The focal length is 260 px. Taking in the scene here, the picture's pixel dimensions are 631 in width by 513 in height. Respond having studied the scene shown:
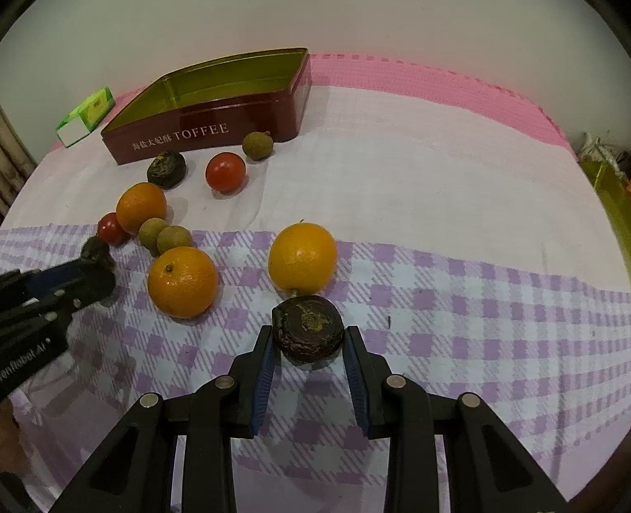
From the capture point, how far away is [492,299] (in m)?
0.14

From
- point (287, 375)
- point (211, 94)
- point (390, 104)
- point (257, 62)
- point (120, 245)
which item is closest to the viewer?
point (287, 375)

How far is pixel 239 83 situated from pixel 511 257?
40.1cm

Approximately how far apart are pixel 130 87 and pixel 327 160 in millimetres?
604

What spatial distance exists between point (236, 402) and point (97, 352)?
0.14 m

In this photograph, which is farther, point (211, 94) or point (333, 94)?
point (211, 94)

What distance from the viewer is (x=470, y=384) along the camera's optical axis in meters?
0.11

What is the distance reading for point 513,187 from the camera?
0.19 m

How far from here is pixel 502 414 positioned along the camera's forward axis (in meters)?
0.10

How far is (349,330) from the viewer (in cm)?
11.1

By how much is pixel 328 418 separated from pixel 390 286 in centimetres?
8.1

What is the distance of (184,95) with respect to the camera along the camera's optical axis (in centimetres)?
31.5

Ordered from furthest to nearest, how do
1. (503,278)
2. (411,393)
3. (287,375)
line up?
(503,278) > (287,375) > (411,393)

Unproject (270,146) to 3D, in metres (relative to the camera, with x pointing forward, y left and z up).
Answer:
(0.196, 0.037, 0.092)

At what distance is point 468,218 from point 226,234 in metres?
0.18

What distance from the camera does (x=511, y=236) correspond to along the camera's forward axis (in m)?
0.16

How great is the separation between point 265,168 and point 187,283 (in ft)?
0.39

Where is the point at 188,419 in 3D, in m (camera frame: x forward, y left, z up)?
(0.060, 0.039, -0.050)

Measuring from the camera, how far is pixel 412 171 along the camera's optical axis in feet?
0.63

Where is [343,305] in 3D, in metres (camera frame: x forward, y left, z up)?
(0.140, -0.015, -0.027)

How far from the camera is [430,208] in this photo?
0.17 metres

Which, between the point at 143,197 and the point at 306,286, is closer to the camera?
the point at 306,286

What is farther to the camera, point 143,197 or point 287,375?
point 143,197
